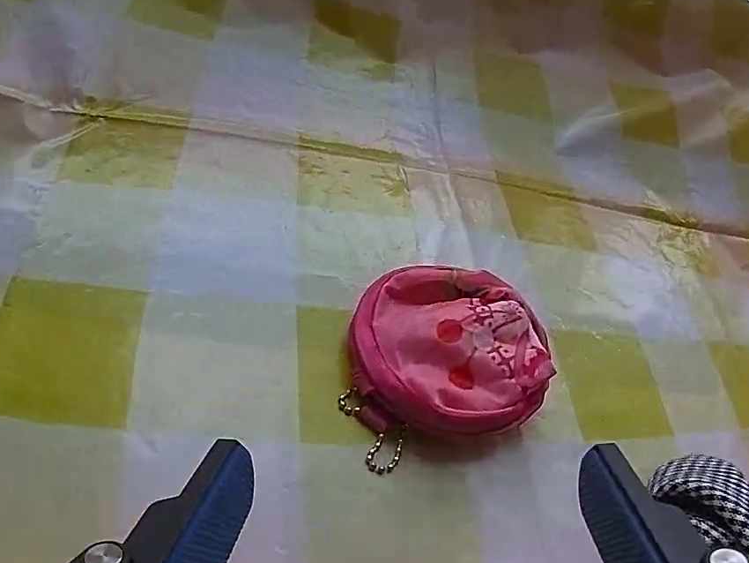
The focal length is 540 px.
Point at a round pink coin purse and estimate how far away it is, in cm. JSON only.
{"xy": [452, 349], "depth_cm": 18.7}
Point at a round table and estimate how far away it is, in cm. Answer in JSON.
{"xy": [71, 191], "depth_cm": 19.6}
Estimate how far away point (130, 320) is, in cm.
17.4
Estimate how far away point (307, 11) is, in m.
0.301
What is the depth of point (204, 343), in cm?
18.0
